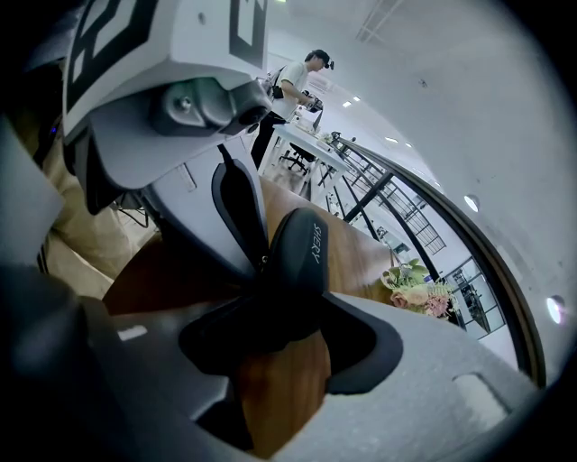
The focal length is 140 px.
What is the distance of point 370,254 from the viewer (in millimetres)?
289

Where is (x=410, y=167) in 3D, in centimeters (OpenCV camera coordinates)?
(400.7, -186.2, 336.3)

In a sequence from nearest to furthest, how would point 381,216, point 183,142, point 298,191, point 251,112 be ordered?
1. point 183,142
2. point 251,112
3. point 298,191
4. point 381,216

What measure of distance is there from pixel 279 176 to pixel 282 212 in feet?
6.79

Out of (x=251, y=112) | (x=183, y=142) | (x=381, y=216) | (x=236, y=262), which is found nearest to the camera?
(x=183, y=142)

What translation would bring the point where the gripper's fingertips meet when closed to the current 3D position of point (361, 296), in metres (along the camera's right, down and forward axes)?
(0.123, 0.063, 0.081)

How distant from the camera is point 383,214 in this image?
3374 millimetres

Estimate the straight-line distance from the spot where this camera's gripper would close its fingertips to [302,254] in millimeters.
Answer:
34

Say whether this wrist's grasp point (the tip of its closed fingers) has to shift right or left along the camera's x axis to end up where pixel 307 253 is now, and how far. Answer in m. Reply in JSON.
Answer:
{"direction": "right", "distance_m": 0.024}

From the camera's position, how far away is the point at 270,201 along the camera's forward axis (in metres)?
0.25

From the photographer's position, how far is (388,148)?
3.39 m

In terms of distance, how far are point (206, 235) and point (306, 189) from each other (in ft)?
7.61

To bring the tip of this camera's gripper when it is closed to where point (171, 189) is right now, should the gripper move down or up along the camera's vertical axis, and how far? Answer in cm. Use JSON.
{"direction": "up", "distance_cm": 7.0}

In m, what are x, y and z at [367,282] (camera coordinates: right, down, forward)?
(0.144, 0.107, 0.217)

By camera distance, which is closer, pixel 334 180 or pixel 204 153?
pixel 204 153

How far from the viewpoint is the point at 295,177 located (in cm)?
243.3

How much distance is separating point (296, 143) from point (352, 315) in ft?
4.17

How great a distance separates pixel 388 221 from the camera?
338.6cm

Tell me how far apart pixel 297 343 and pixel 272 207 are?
199 millimetres

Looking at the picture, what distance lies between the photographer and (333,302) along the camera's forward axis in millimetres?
64

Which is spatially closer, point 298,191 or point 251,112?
point 251,112

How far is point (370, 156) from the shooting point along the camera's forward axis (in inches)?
40.91

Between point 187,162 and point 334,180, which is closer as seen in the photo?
point 187,162

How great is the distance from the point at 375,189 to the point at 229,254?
1.03 metres

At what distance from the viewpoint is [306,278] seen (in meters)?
0.10

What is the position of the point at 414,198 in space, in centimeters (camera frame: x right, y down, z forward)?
(379.1, -78.6, 318.8)

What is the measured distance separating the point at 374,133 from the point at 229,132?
4.94 m
